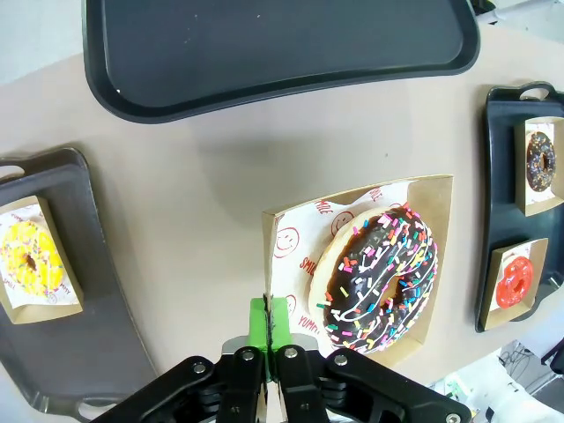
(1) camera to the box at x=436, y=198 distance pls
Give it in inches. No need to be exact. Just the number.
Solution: 7
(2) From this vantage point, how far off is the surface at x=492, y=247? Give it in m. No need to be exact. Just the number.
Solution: 0.42
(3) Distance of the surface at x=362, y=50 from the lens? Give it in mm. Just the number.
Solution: 315
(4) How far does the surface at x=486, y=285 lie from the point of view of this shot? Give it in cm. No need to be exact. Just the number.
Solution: 42
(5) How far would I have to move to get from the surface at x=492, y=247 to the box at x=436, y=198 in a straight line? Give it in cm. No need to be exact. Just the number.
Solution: 34
